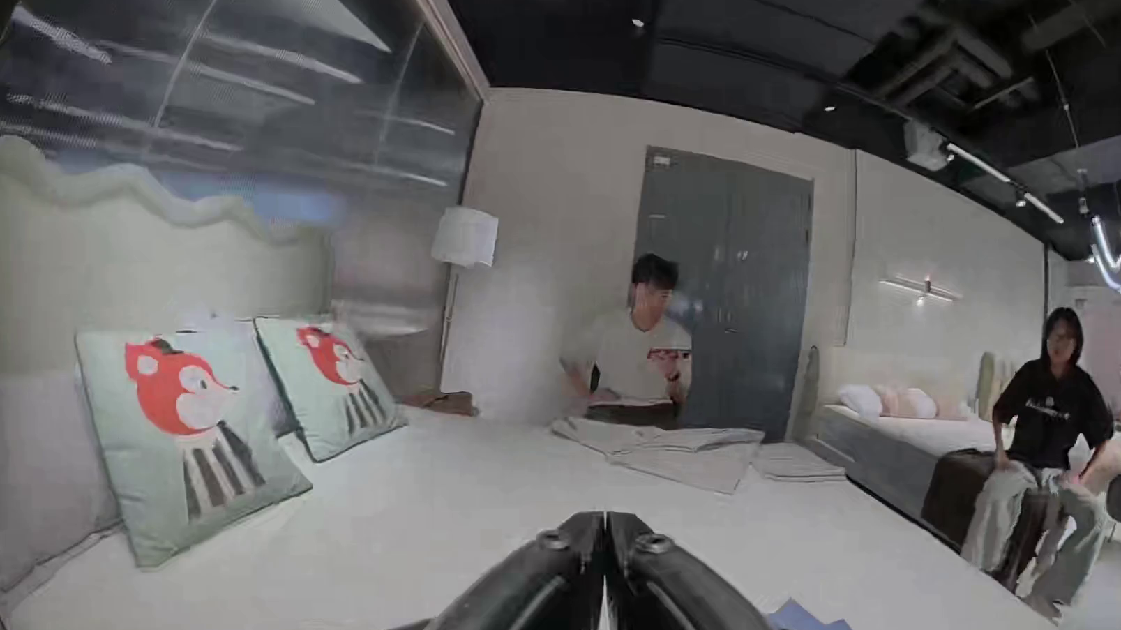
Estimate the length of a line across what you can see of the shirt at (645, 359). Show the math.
Real size ≈ 57.1 cm
Edges: (569, 344), (690, 369)
Apparent size = √((690 - 569)² + (369 - 344)²) = 124 px
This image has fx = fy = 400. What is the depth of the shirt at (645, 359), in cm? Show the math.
Depth = focal length × real size / apparent size = 400 × 57.1 / 124 = 184.2 cm
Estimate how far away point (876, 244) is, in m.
2.973
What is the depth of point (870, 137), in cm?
292.7
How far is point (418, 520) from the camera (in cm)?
63.2
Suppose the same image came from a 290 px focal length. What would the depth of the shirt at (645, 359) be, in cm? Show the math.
Depth = focal length × real size / apparent size = 290 × 57.1 / 124 = 133.5 cm
